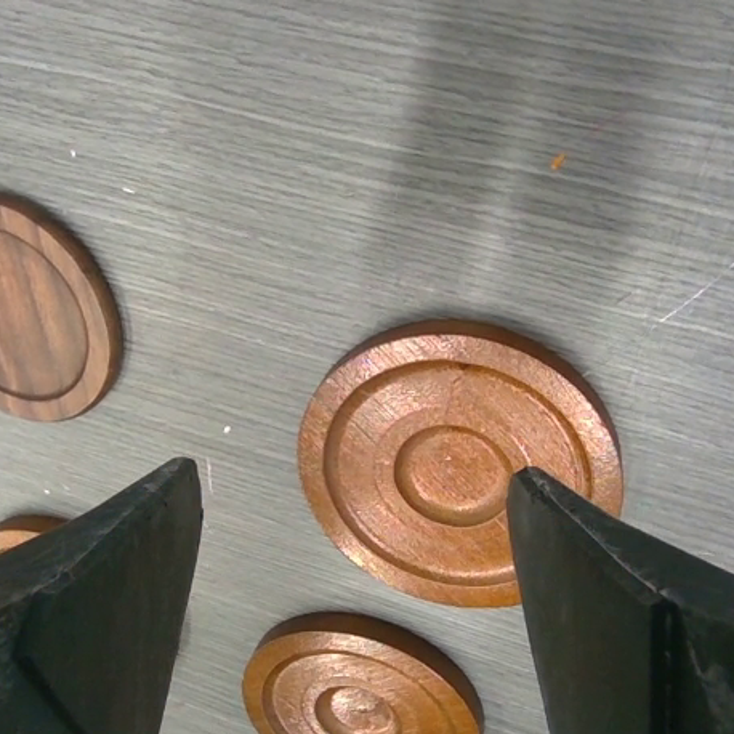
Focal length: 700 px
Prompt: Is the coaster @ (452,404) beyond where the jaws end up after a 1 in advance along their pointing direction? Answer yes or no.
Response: yes

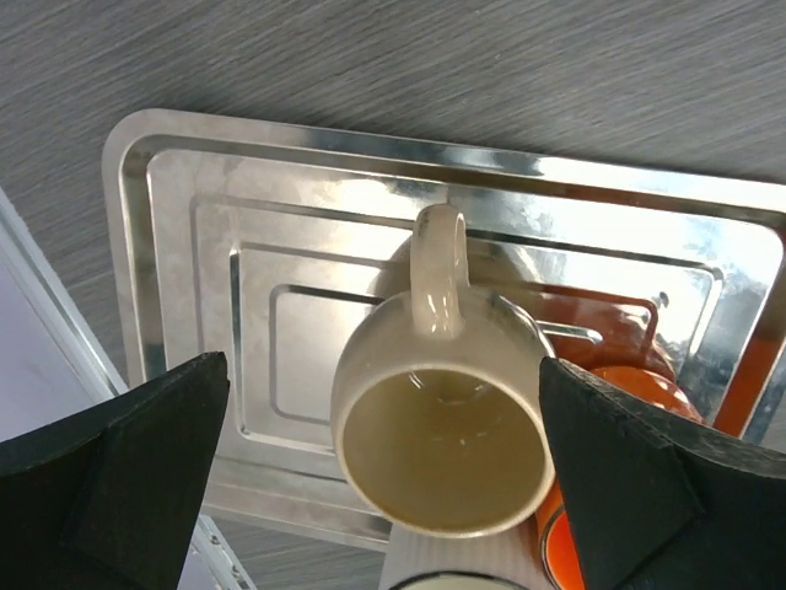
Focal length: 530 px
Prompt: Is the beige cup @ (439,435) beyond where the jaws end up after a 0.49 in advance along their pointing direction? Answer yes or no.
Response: yes

